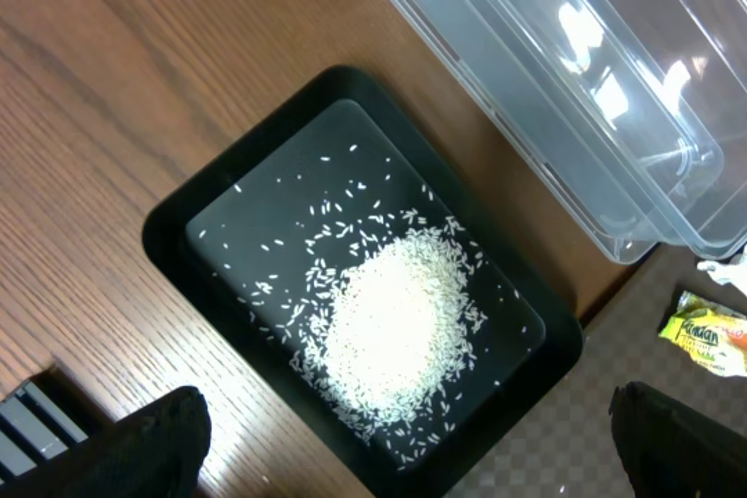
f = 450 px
<question>Which direction, right or left, would the snack wrapper travel in this view if relocated to the gripper's other side?</question>
<answer>Left.</answer>
<question>Stitching this image onto the left end of a panorama, would the snack wrapper sit nearer the stitch line than the far edge?</question>
<answer>Yes.</answer>
